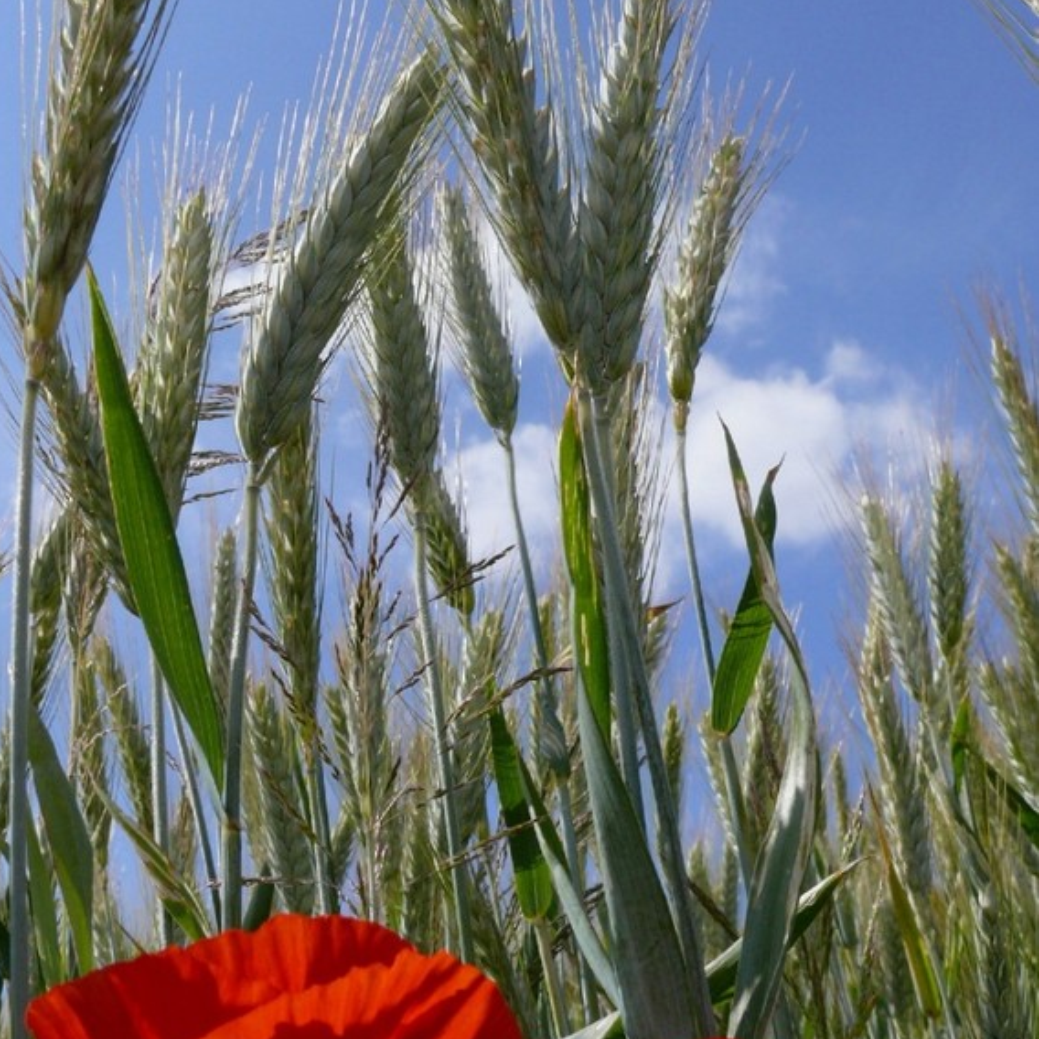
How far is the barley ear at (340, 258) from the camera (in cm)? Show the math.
Edge pixels: (424, 52), (246, 457)
Real size: about 14.6 cm
Size in the image = sqrt((424 - 246)^2 + (457 - 52)^2) = 442 px
Focal length: about 1650 px
Depth = focal length * real size / size in the image = 1650 * 14.6 / 442 = 54.5 cm
